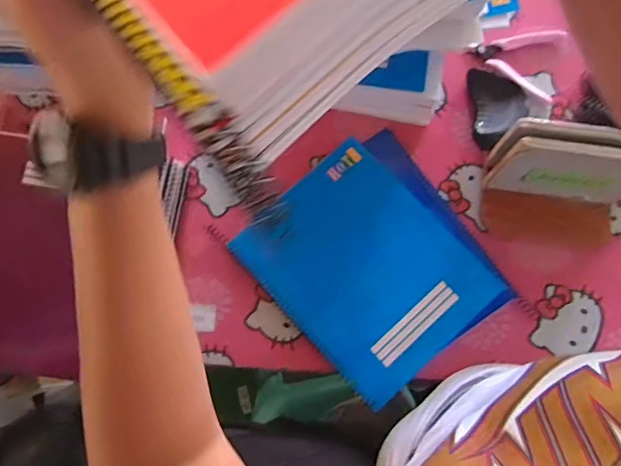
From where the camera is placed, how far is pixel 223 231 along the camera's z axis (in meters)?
0.570

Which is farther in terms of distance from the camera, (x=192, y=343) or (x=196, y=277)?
(x=196, y=277)

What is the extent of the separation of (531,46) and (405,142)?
0.653 feet

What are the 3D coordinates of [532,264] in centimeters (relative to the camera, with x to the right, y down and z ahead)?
(25.9, 3.7, 55.4)

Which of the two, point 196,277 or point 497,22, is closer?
point 497,22

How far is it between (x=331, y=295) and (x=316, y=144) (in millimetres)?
186

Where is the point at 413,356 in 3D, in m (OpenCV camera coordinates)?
(0.113, 0.136, 0.523)

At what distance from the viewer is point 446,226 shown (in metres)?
0.547

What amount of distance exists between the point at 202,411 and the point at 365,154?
36.4 cm

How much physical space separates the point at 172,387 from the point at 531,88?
534 mm

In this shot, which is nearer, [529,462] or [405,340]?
[529,462]

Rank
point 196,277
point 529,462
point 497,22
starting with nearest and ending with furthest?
point 529,462 < point 497,22 < point 196,277

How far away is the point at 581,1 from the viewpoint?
299 millimetres

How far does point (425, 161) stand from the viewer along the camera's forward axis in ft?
1.900

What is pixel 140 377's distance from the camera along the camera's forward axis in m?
0.270

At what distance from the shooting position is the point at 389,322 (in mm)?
538

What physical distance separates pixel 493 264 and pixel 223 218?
320mm

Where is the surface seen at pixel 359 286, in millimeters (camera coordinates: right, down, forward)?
(56, 61, 549)

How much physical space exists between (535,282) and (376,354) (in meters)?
0.202

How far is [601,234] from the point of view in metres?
0.558

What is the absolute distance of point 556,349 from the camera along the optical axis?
530 mm

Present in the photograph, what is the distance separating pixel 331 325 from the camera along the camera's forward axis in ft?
1.762

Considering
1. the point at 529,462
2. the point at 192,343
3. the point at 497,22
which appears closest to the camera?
the point at 529,462
